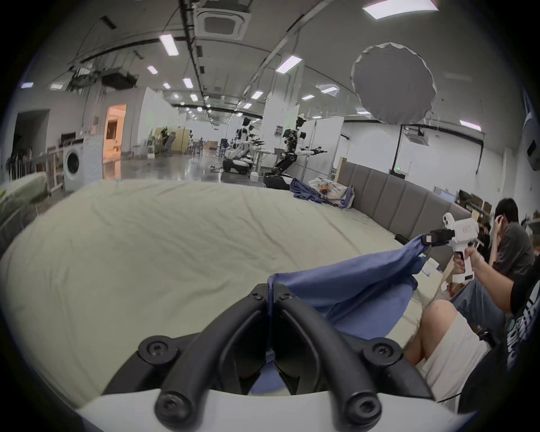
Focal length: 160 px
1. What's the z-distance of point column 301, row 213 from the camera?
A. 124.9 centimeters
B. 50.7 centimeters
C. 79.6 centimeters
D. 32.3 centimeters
C.
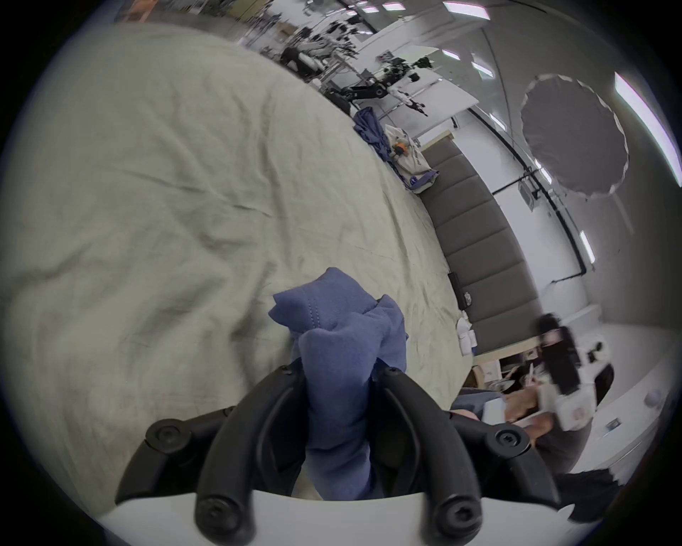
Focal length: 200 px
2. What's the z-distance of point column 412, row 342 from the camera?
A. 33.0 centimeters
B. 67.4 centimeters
A.
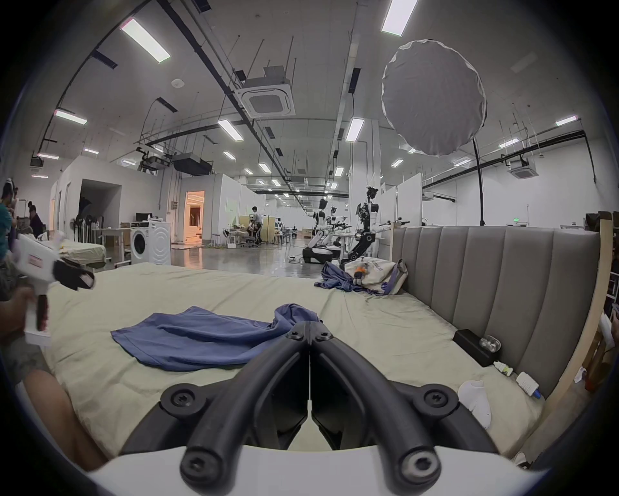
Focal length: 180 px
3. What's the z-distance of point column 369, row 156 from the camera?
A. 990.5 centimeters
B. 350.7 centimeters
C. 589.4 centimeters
C.
